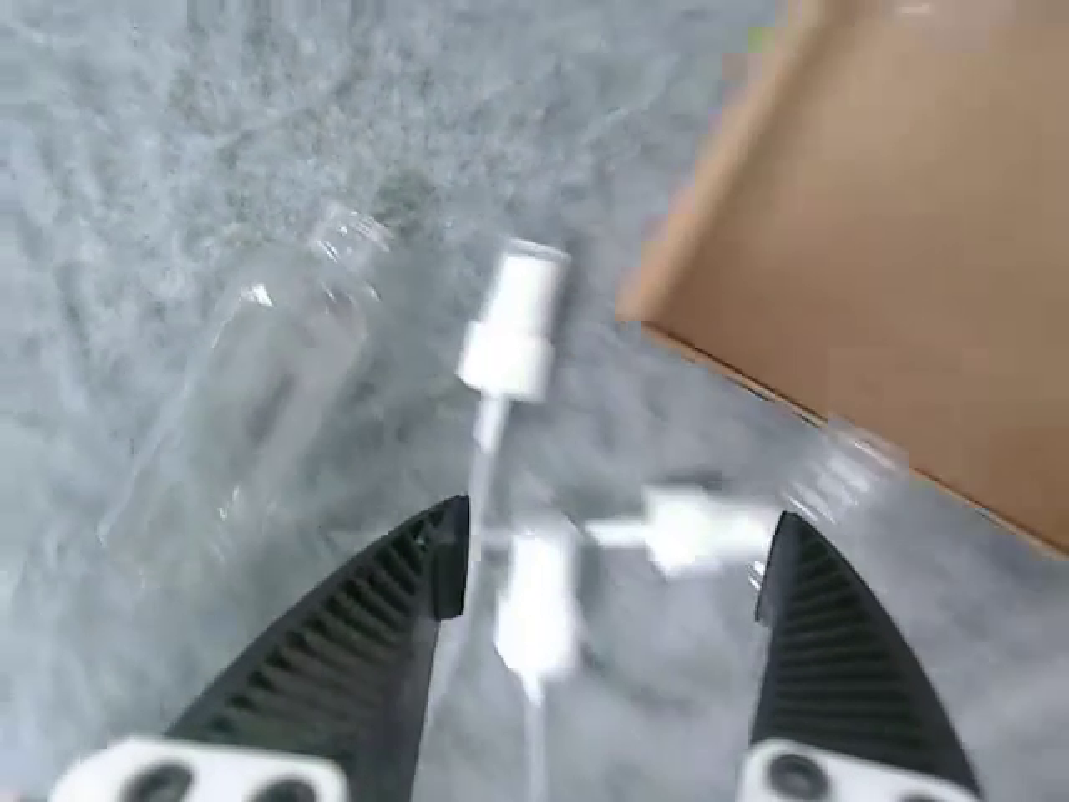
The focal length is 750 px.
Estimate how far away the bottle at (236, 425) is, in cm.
23.5
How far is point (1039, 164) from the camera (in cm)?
20.5
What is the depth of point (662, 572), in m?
0.226
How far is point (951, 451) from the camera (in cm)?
21.5
